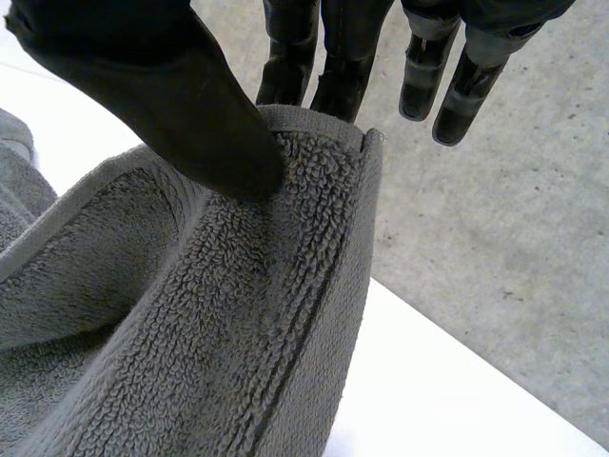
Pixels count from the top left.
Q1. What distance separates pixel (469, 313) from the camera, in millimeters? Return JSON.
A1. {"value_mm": 598}

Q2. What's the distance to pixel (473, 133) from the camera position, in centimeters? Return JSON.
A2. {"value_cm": 59.1}

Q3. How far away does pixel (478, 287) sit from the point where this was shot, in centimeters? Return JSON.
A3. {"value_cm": 59.1}

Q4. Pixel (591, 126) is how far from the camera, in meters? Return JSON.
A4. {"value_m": 0.516}

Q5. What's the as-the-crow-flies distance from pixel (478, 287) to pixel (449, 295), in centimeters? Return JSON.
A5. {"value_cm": 4.6}

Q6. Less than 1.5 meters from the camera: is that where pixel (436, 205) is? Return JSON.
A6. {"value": true}

